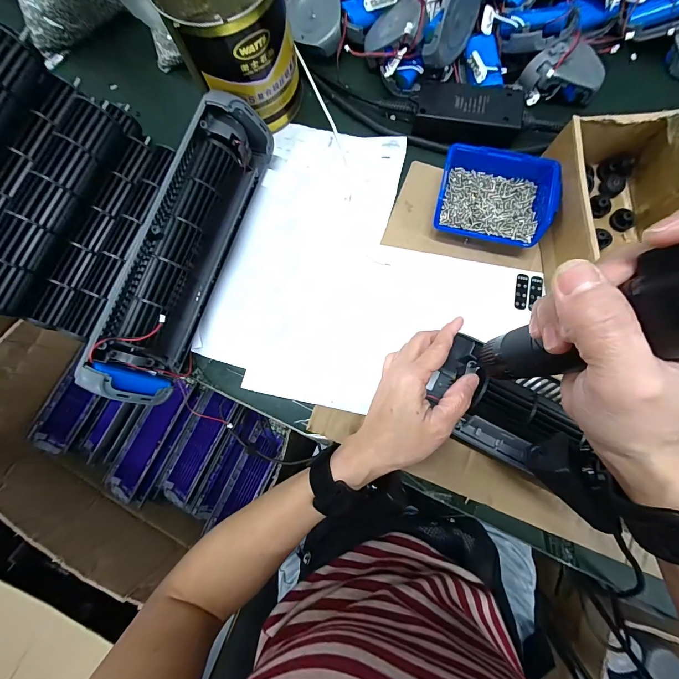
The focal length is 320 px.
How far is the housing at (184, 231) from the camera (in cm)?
32.1
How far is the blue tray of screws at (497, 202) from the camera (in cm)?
33.1
